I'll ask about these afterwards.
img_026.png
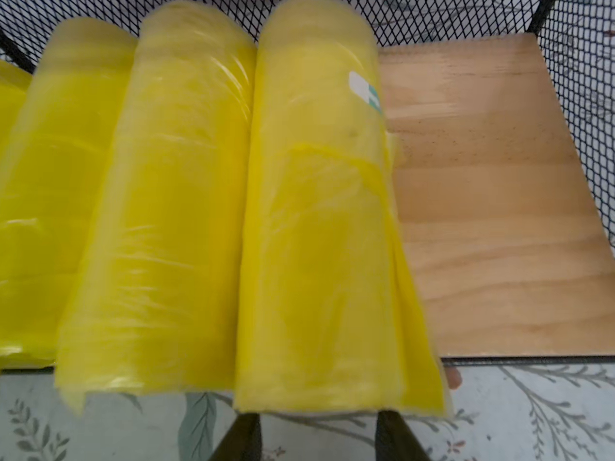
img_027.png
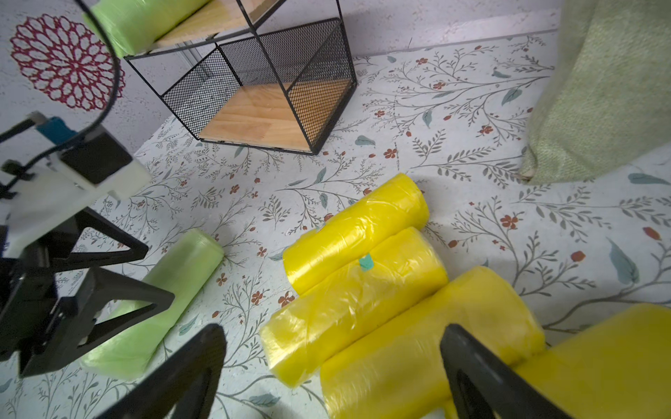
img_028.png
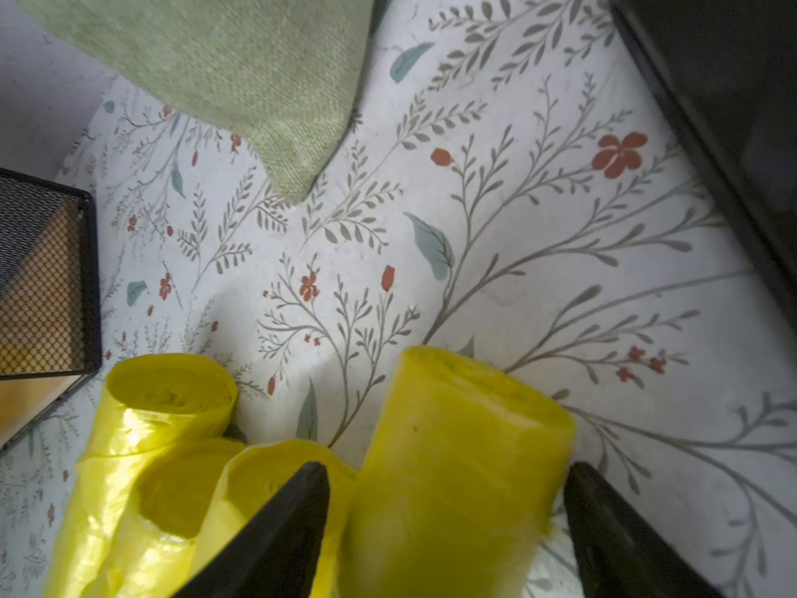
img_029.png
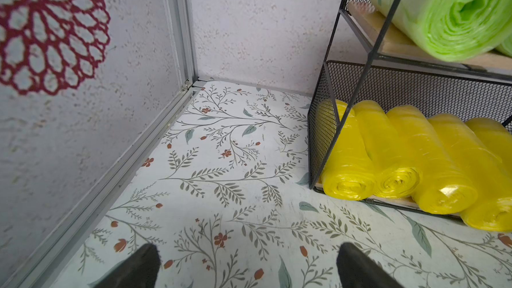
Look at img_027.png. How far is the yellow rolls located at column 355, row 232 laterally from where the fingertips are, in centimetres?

1.9 cm to the right

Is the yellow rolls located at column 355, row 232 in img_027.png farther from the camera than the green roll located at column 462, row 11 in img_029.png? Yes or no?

yes

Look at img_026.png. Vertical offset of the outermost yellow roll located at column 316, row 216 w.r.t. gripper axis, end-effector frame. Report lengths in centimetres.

5.5 cm up

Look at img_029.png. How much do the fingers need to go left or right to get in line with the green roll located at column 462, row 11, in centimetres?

11.7 cm to the right

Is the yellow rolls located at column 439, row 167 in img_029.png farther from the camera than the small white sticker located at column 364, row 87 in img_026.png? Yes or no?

yes

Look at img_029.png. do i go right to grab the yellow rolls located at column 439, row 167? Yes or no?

yes

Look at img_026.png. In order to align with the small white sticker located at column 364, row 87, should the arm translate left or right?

right

